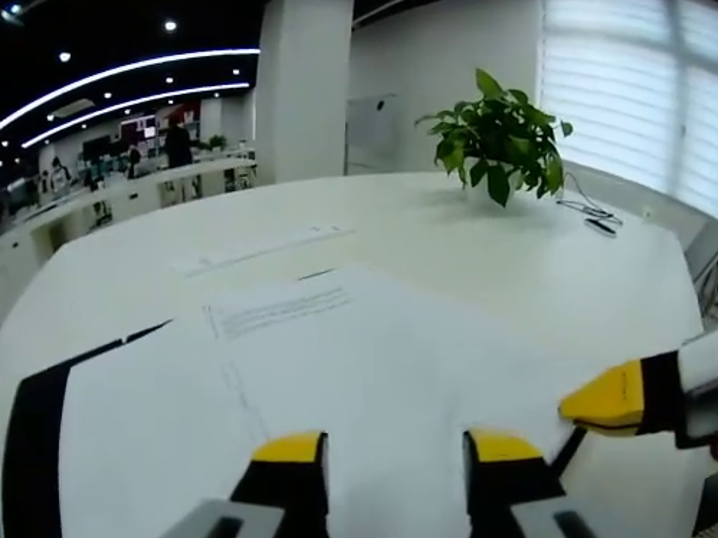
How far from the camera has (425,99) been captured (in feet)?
8.74

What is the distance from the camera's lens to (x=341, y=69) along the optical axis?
8.207 feet

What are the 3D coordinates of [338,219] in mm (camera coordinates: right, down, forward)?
(-40, -97, 587)

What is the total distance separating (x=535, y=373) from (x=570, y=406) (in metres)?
0.11

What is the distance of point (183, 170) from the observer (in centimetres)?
204.2

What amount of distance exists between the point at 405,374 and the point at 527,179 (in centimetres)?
75.4

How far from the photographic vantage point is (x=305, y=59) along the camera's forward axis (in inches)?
88.90

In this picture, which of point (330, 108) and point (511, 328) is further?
point (330, 108)

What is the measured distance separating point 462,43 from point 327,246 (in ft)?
9.48

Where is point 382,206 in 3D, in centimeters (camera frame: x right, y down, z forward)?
(5.1, -14.6, 69.1)

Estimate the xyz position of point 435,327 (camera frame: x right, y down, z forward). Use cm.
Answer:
(6.5, 5.0, 25.1)

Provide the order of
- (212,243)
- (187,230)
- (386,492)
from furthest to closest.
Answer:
(187,230) → (212,243) → (386,492)

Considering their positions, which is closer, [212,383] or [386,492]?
[386,492]

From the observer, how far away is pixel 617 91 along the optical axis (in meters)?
1.26

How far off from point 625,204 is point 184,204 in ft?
8.15

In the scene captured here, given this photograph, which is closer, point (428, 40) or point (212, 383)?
point (212, 383)

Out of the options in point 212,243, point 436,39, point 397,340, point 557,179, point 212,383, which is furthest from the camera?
point 436,39

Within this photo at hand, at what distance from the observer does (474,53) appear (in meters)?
2.10

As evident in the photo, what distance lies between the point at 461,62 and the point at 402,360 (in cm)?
298.8

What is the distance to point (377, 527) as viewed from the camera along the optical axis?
104mm

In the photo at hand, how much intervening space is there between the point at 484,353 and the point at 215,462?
0.21 meters

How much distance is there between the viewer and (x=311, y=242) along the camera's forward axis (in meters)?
0.47

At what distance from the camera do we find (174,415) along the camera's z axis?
0.536 feet
